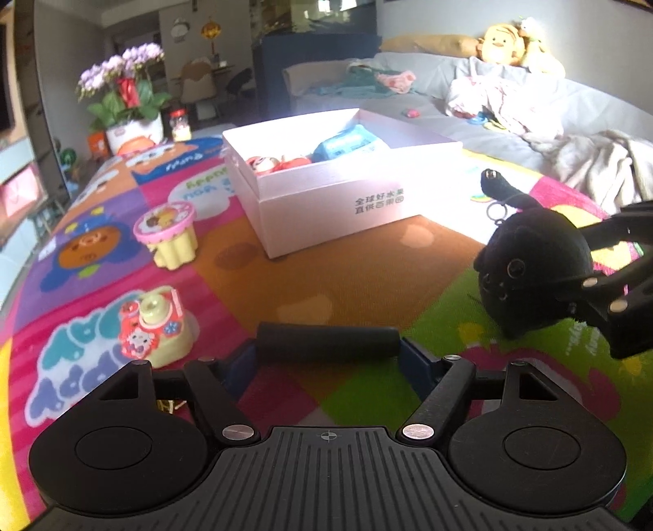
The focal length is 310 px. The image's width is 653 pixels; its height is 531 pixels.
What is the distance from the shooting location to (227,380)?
100 millimetres

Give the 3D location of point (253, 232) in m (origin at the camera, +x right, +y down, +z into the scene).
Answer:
(-0.066, -0.034, 0.268)

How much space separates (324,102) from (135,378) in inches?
65.39

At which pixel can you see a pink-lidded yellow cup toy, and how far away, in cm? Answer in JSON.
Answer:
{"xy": [169, 232], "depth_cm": 20.2}

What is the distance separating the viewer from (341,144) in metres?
0.282

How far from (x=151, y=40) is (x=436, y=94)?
528.0 cm

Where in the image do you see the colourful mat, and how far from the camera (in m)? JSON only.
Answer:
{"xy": [347, 281], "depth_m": 0.209}

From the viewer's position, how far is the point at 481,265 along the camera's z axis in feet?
0.521

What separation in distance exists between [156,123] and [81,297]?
1097mm

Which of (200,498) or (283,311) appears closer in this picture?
(200,498)

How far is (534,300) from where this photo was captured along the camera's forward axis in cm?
12.5

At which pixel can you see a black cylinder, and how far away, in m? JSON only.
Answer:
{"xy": [328, 345], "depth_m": 0.143}

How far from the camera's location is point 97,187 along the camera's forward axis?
0.381m

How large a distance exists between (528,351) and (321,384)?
124mm

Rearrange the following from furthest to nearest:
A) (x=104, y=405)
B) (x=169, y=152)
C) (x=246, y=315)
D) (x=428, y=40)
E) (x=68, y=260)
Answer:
(x=428, y=40) → (x=169, y=152) → (x=68, y=260) → (x=246, y=315) → (x=104, y=405)

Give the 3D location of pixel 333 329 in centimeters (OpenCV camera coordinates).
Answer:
(0.3, 2.9, 14.8)

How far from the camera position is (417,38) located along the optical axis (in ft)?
4.573

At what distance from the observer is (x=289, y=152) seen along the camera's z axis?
0.374 m

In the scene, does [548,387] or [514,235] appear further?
[514,235]

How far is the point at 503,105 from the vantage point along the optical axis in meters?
0.850
